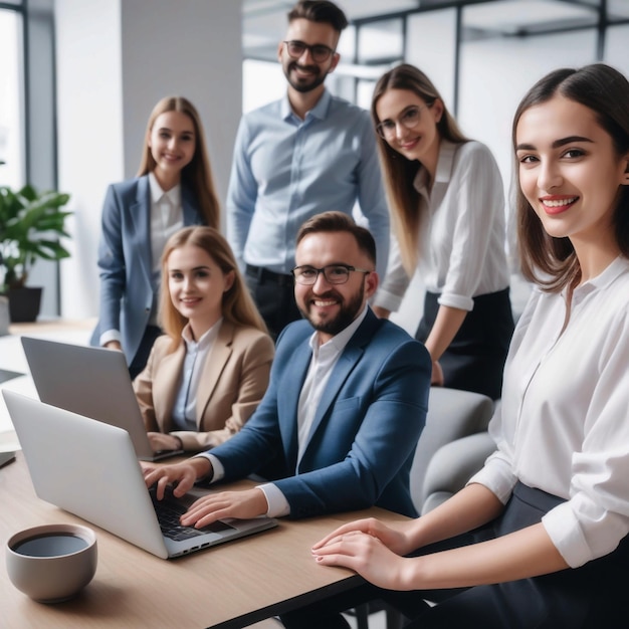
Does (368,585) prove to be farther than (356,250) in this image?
No

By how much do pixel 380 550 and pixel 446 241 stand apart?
136 cm

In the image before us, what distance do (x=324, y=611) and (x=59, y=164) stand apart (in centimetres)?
390

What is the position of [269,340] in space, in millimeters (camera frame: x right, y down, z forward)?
(-117, 67, 2232)

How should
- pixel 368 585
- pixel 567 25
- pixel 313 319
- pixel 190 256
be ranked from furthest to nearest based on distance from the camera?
1. pixel 567 25
2. pixel 190 256
3. pixel 313 319
4. pixel 368 585

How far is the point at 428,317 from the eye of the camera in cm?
262

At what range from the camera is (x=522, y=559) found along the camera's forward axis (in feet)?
3.91

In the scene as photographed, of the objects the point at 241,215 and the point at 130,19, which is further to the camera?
the point at 130,19

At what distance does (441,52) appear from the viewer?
7.21 m

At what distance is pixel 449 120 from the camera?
2.44 metres

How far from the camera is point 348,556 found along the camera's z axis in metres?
1.25

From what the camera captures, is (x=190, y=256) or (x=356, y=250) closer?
(x=356, y=250)

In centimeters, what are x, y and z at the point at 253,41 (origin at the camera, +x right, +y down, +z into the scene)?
(-55, -245, 770)

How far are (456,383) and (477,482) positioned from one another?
1.15 meters

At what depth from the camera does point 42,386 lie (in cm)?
182

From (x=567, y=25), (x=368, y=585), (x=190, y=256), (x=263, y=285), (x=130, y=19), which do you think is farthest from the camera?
(x=567, y=25)

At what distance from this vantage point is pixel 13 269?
454 cm

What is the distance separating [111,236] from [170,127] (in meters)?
0.45

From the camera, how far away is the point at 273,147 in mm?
2996

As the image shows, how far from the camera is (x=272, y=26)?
7.37 m

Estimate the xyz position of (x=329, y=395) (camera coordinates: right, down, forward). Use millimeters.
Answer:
(29, 163, 1728)

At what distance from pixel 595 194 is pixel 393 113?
3.93 ft

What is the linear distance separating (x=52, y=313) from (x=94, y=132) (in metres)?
1.20
